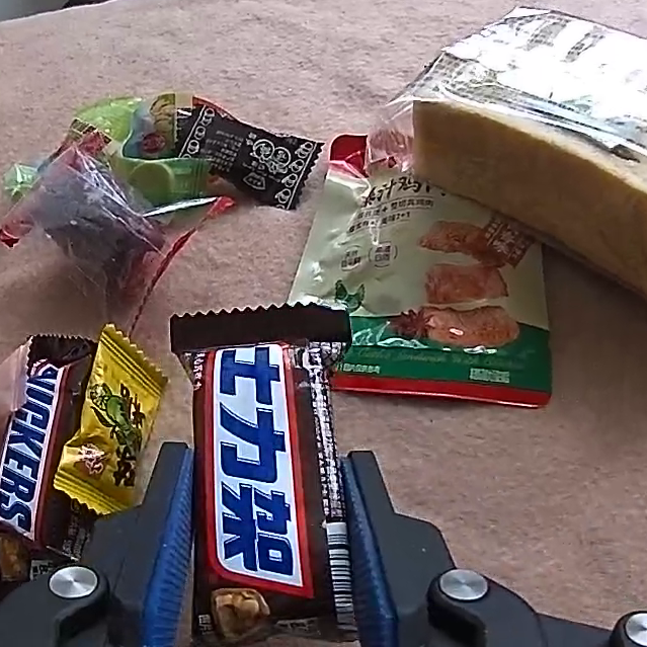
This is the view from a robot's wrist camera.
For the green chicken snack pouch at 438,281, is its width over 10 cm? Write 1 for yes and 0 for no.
0
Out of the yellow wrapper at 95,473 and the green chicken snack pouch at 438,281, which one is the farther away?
The green chicken snack pouch lies farther out.
